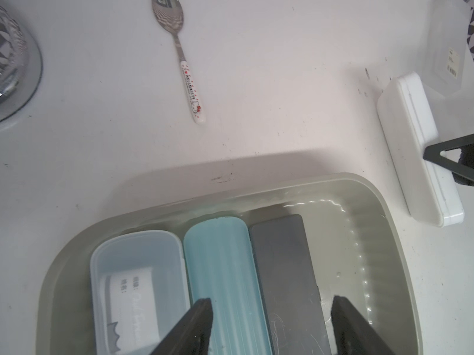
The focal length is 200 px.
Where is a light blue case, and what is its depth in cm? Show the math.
Pixel: (222, 276)
Opposite edges: (191, 296), (258, 283)
Apparent span = √((258 - 191)² + (296 - 283)²) = 68 px
Physical span ≈ 7.5 cm
Distance = focal length · physical span / apparent span = 200 · 7.5 / 68 = 22.1 cm
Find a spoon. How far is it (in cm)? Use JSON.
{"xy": [167, 17], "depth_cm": 28.5}
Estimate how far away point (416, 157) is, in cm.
27.8
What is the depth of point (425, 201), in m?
0.28
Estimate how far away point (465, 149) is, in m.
0.25
